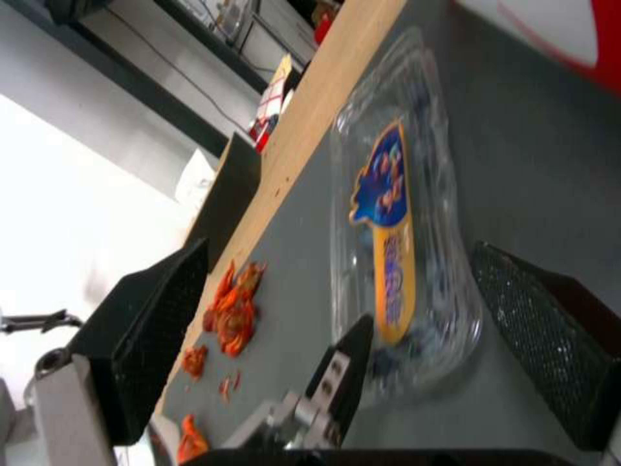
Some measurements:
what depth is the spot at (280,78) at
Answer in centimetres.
117.0 cm.
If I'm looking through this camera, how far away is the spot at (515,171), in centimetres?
18.8 cm.
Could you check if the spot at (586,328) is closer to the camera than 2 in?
No.
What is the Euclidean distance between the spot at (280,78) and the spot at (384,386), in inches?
43.3 in.
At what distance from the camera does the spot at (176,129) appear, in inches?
34.1 in.
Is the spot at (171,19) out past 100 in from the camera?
No.
